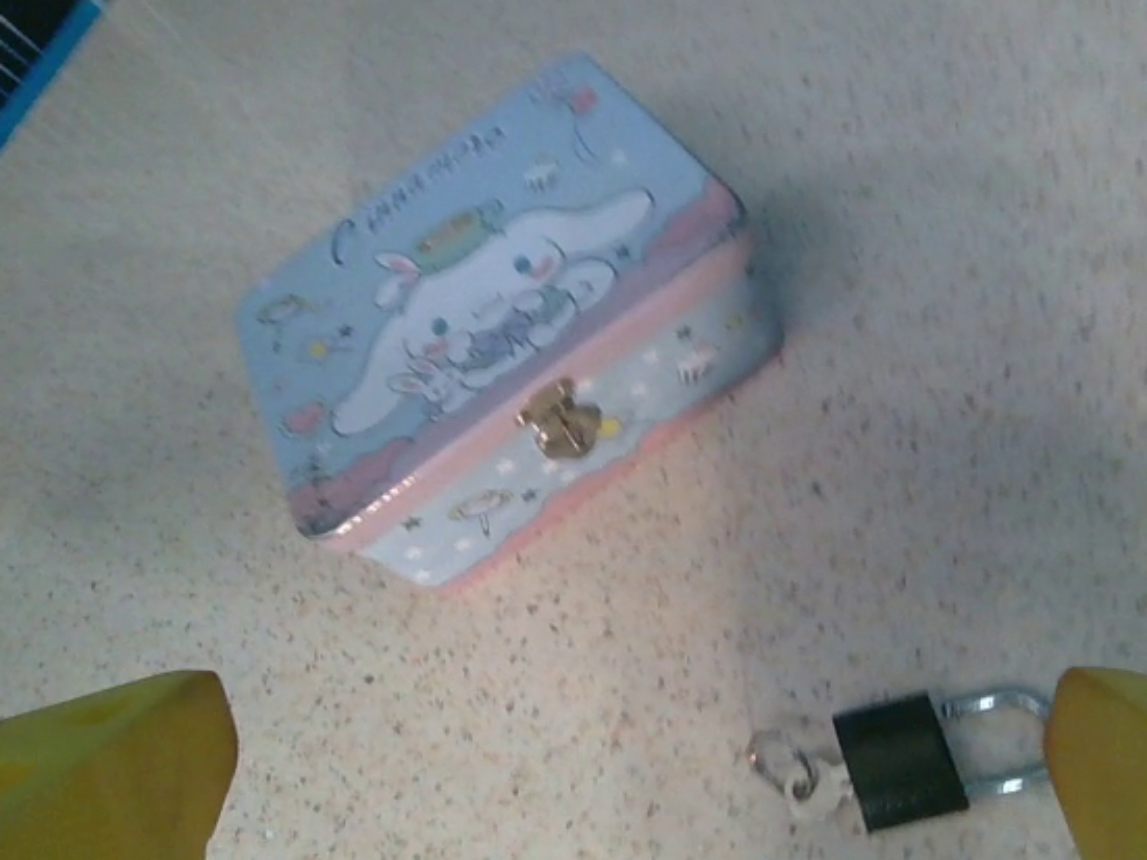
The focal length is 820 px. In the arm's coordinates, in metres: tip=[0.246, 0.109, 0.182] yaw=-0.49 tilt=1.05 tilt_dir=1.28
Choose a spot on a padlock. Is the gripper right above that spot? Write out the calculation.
Padlock: pixel (904, 763)
Spot straight below the gripper: (843, 830)
Error right in the image: about 0.021 m
Error up in the image: about 0.014 m
Image right, in the arm's axes = (cos(yaw), sin(yaw)) = (cos(-0.49), sin(-0.49)) = (0.882, -0.471)
Image up, in the arm's axes = (-sin(yaw), cos(yaw)) = (0.471, 0.882)
Move = error right * image right + error up * image up = 0.021 * (0.882, -0.471) + 0.014 * (0.471, 0.882) = (0.025, 0.002) m
Target = tip + move = (0.246, 0.109) + (0.025, 0.002) = (0.271, 0.111) m
Length of the move = sqrt(0.025^2 + 0.002^2) = 0.025 m
Lined up (within 0.02 m)? 0.025 >= 0.02, so no
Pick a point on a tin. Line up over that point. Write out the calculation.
Tin: pixel (508, 319)
Spot straight below the gripper: (843, 830)
Error right in the image: about -0.074 m
Error up in the image: about 0.145 m
Image right, in the arm's axes = (cos(yaw), sin(yaw)) = (cos(-0.49), sin(-0.49)) = (0.882, -0.471)
Image up, in the arm's axes = (-sin(yaw), cos(yaw)) = (0.471, 0.882)
Move = error right * image right + error up * image up = -0.074 * (0.882, -0.471) + 0.145 * (0.471, 0.882) = (0.003, 0.163) m
Target = tip + move = (0.246, 0.109) + (0.003, 0.163) = (0.249, 0.272) m
Length of the move = sqrt(0.003^2 + 0.163^2) = 0.163 m
Lined up before the move (within 0.02 m)? 0.163 >= 0.02, so no
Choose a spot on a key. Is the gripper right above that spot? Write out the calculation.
Key: pixel (794, 773)
Spot straight below the gripper: (843, 830)
Error right in the image: about -0.012 m
Error up in the image: about 0.015 m
Image right, in the arm's axes = (cos(yaw), sin(yaw)) = (cos(-0.49), sin(-0.49)) = (0.882, -0.471)
Image up, in the arm's axes = (-sin(yaw), cos(yaw)) = (0.471, 0.882)
Move = error right * image right + error up * image up = -0.012 * (0.882, -0.471) + 0.015 * (0.471, 0.882) = (-0.004, 0.019) m
Target = tip + move = (0.246, 0.109) + (-0.004, 0.019) = (0.242, 0.128) m
Length of the move = sqrt((-0.004)^2 + 0.019^2) = 0.019 m
Lined up (within 0.02 m)? 0.019 < 0.02, so yes
